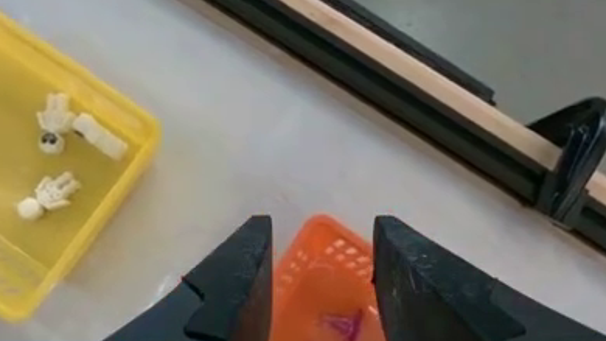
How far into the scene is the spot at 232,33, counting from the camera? 31.3 centimeters.
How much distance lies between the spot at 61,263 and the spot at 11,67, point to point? 13.8 centimeters.
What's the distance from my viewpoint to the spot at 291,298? 28.4 centimeters.
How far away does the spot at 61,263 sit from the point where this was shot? 22.9 centimeters.
